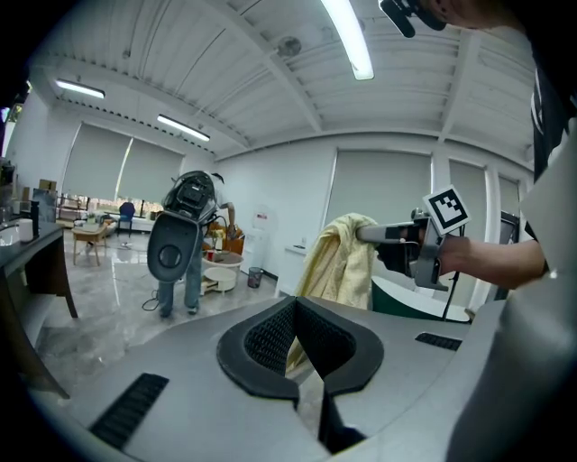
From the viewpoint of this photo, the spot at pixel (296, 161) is 2.41 meters away.
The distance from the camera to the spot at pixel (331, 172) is 2.07 meters.
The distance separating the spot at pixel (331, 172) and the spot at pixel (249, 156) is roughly 2.19 meters.
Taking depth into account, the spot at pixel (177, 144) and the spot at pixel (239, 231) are 3.21 meters apart.
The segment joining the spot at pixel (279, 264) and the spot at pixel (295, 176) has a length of 1.63 meters.
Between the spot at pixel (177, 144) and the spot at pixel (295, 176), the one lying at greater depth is the spot at pixel (177, 144).
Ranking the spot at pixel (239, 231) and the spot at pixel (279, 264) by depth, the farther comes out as the spot at pixel (239, 231).
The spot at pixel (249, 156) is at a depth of 3.09 meters.
